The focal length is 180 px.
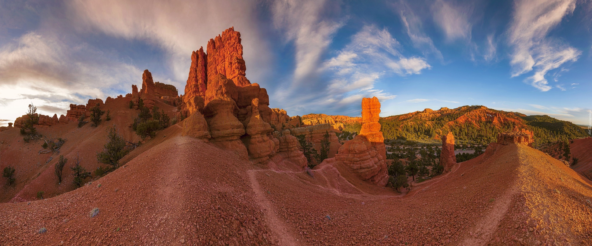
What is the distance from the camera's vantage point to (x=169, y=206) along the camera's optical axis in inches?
258

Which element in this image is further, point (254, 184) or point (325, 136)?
point (325, 136)

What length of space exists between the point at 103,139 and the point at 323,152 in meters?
36.3

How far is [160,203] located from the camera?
22.2 ft

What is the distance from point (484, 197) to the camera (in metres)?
8.92

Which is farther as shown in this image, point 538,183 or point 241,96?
point 241,96

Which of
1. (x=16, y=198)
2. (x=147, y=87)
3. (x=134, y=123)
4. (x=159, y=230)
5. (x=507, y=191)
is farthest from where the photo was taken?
(x=147, y=87)

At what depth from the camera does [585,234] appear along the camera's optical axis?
5918 mm

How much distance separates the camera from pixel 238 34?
148 feet

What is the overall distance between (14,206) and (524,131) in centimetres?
5062

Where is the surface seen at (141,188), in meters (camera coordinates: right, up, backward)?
(-6.78, -2.86, -7.89)

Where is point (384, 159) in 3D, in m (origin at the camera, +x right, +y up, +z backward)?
(14.88, -6.08, -30.14)

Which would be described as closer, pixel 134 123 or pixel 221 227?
pixel 221 227

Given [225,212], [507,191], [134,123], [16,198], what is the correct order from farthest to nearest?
[134,123] → [16,198] → [507,191] → [225,212]

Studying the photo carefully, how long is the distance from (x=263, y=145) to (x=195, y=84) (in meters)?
44.7

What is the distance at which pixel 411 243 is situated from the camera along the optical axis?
25.2ft

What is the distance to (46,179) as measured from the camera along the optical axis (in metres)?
18.5

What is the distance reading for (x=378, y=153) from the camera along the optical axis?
28.9 metres

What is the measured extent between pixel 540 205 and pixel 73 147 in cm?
4319

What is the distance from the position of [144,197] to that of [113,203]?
1.31 meters

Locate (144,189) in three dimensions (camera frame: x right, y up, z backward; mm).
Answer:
(-6515, -2873, -7719)

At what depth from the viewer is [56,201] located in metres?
8.09

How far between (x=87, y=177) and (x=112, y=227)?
68.7ft
